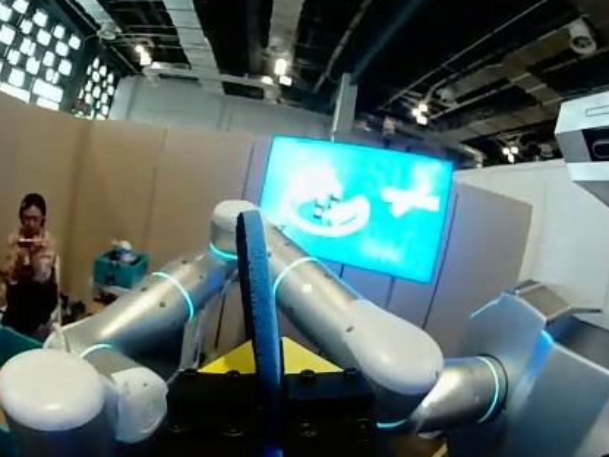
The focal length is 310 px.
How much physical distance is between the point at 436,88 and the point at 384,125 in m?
1.85

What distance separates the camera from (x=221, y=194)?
225.0cm

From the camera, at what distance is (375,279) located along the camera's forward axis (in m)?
2.23

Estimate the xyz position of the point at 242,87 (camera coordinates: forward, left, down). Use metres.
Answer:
(7.270, 1.543, -3.643)

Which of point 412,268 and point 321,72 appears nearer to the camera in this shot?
point 412,268

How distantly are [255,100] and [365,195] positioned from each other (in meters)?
6.65

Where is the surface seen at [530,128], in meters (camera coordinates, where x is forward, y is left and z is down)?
(5.585, -5.414, -2.274)

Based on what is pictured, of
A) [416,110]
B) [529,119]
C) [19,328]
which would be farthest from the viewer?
[416,110]

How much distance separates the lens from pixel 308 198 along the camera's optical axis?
173.6cm

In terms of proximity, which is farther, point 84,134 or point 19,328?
point 84,134

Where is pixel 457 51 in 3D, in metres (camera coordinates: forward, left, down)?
(4.519, -2.907, -3.178)

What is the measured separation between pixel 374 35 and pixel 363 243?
15.008ft

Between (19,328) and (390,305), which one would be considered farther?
(390,305)

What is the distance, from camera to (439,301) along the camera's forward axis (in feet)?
7.52

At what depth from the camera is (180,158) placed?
7.394ft

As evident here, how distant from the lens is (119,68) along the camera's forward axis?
20.747 feet

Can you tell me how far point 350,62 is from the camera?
5.75 m

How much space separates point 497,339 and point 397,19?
488.8 centimetres

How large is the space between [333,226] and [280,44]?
5176 millimetres

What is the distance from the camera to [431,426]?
357 millimetres

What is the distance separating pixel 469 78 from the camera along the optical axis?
518.6 cm

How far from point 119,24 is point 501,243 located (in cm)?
749.8

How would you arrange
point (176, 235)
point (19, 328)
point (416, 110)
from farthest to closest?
point (416, 110), point (176, 235), point (19, 328)
